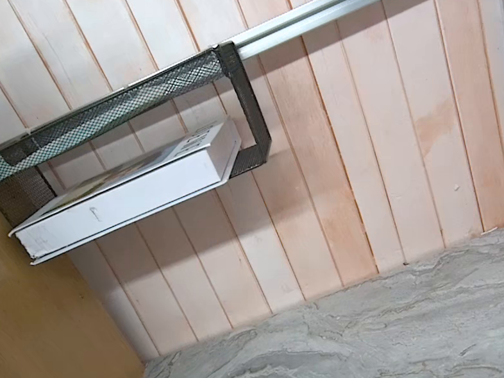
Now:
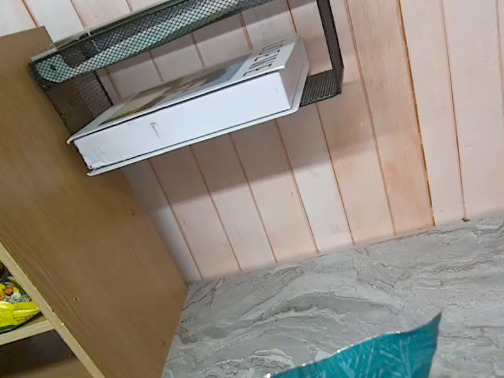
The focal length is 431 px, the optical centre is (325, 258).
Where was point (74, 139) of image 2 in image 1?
[15, 232]
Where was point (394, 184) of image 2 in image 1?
[334, 239]
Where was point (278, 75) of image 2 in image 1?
[206, 152]
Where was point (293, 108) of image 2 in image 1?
[223, 180]
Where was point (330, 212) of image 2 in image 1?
[279, 273]
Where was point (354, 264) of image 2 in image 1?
[305, 319]
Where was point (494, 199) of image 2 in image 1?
[429, 242]
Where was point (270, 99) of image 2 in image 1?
[202, 174]
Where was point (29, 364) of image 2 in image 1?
out of view
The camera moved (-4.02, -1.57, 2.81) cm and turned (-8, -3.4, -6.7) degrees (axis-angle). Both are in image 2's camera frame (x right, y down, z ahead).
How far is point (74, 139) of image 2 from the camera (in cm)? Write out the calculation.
In image 1: (15, 232)
Lens distortion: small, but non-square pixels can throw off triangulation
Depth ≈ 49.0 cm
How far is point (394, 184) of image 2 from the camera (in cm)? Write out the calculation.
In image 1: (334, 239)
Lens distortion: small
With the camera's turn undone = (334, 239) rotated by (8, 3.4, 6.7) degrees = (366, 181)
Parallax in x = 366 − 394 = -28 px
Pixels from centre = 366 − 325 = 41 px
Depth = (focal length × move right − pixels from centre × move ahead) ÷ parallax = (431 × (-4.02) − 41 × 2.81) ÷ (-28) = (-1732.62 − 115.21) ÷ (-28) = -1847.83 ÷ (-28) = 66.0 cm
